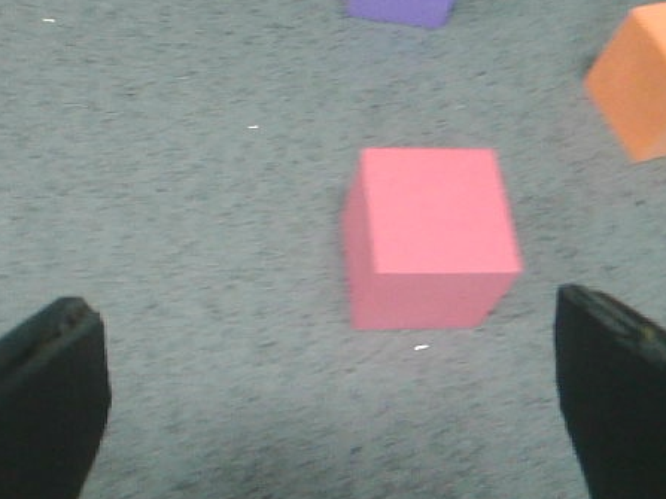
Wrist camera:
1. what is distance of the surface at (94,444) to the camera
About 11.0 centimeters.
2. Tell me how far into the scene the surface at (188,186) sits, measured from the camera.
It's about 36.3 centimeters away.
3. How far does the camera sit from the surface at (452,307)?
About 32.4 centimeters from the camera.
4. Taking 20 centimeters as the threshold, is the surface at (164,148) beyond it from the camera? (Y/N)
Y.
